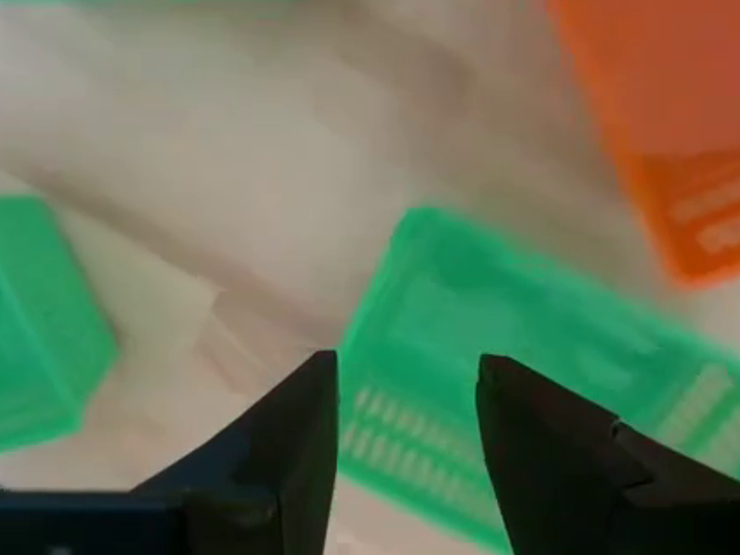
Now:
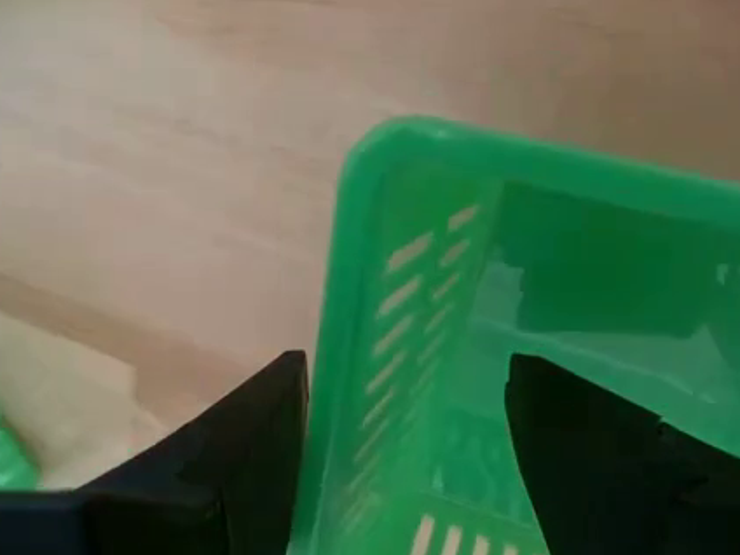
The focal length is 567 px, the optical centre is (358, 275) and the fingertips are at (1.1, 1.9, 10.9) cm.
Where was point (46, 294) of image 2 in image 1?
[167, 233]
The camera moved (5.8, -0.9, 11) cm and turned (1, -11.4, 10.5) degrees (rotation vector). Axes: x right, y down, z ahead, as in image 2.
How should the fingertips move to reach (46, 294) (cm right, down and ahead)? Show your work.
Match in image 1: (167, 233)
Lens distortion: small
With the camera's turn undone = (167, 233) rotated by (-1, 11.4, -10.5) degrees = (282, 268)
Disparity in x = 282 - 46 = 236 px
Pixels from centre = 282 - 358 = -76 px
Depth = (focal length * move right - pixels from centre * move ahead) / disparity = (567 * 5.8 - (-76) * 11) / 236 = (3288.6 - (-836)) / 236 = 4124.6 / 236 = 17.5 cm
Right of the camera = (x - centre x) * depth / focal length = (46 - 358) * 17.5 / 567 = -9.6 cm
Down from the camera = (y - centre y) * depth / focal length = (294 - 275) * 17.5 / 567 = 0.6 cm
From the fingertips = (right, down, depth) - fingertips = (-9.6, 0.6, 17.5) - (1.1, 1.9, 10.9) = (-10.7, -1.3, 6.6) cm
Between the fingers? no
